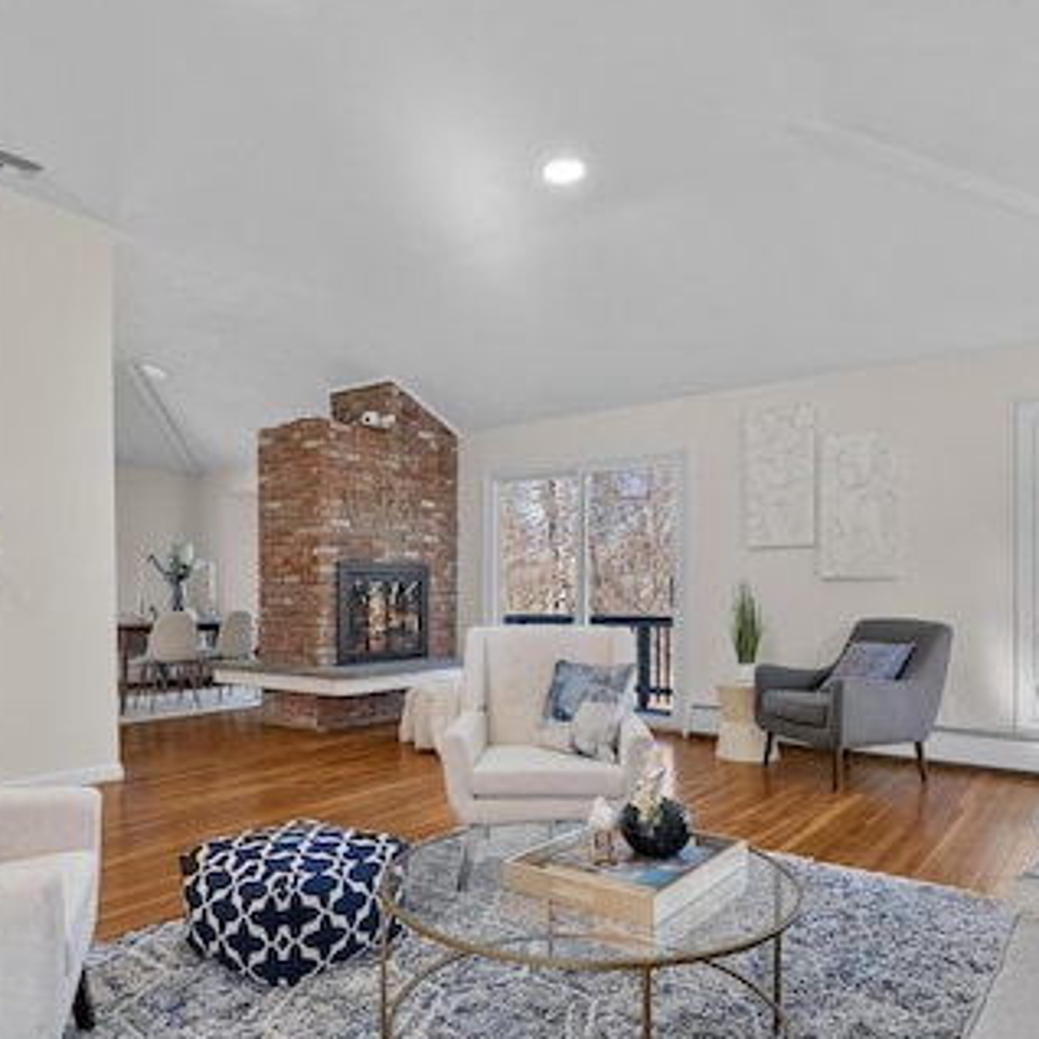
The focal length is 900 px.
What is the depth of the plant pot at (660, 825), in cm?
213.9
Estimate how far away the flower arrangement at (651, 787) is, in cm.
217.2
